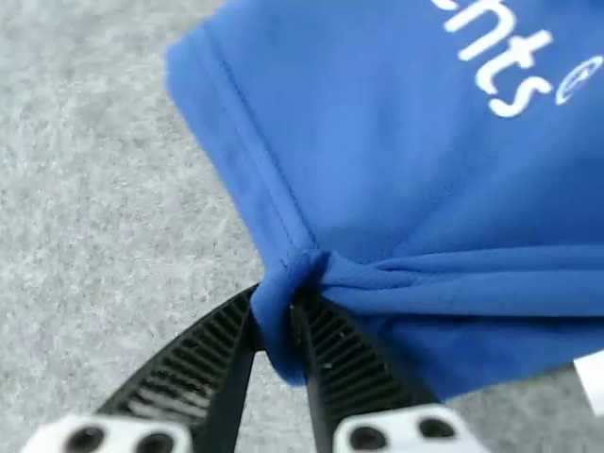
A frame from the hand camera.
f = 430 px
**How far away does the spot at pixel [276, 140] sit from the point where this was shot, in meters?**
I'd estimate 0.129 meters.

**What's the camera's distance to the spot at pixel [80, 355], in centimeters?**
18.3 centimeters.

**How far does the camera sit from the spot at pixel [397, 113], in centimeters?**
Around 11.7 centimeters.

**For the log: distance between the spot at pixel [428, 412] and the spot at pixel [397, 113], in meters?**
0.075 meters

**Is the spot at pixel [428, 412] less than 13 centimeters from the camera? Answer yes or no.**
Yes

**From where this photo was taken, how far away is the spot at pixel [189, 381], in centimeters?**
It's roughly 8.9 centimeters from the lens.

